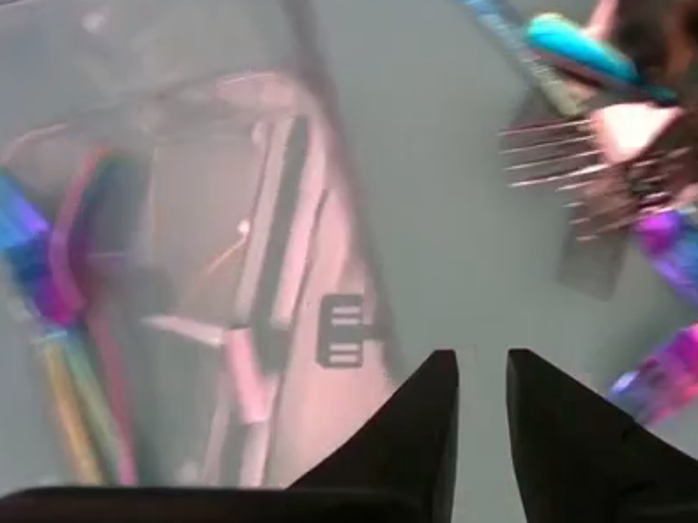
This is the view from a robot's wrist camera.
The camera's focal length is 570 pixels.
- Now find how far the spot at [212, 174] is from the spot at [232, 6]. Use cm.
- 7.0 centimetres
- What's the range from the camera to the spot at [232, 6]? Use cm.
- 24.7 centimetres
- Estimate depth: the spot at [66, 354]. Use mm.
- 252 millimetres
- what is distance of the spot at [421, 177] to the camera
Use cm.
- 23.4 centimetres
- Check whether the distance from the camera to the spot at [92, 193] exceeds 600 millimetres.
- No
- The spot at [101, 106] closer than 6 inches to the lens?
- No
